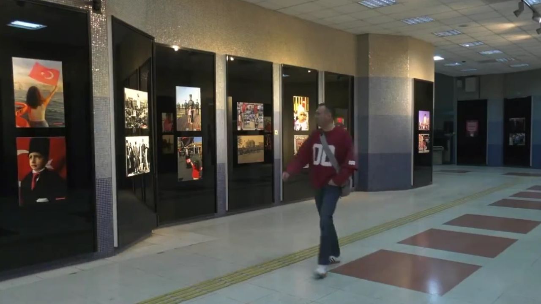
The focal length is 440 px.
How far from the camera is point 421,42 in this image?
12000mm

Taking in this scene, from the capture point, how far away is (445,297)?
3.93m

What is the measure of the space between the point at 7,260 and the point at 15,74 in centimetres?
190

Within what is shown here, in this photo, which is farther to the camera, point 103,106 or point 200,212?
point 200,212

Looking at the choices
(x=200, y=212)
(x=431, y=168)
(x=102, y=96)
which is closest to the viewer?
(x=102, y=96)

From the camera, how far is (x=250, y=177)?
8.48 meters

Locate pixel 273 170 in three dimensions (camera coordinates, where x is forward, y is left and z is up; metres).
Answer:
(8.98, -0.06, -0.38)

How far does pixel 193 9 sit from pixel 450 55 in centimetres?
1028

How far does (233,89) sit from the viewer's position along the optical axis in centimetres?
807

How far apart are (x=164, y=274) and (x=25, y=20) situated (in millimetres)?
3010

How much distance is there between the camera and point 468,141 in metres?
20.3

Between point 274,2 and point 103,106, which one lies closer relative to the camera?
point 103,106

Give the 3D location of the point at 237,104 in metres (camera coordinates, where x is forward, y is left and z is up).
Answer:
(8.16, 0.61, 0.89)

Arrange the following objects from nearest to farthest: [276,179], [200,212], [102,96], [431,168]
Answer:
[102,96] < [200,212] < [276,179] < [431,168]

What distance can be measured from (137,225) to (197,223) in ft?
5.26

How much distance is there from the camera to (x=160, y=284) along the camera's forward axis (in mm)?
4312

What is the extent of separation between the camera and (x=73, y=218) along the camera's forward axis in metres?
4.93

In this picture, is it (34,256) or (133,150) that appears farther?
(133,150)

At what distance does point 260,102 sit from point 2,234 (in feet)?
17.1

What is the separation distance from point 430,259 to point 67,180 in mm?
4248

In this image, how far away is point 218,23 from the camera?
25.5 ft

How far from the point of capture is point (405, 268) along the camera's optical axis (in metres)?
4.79

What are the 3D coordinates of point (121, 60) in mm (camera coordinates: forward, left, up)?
(5492, 1863, 1153)
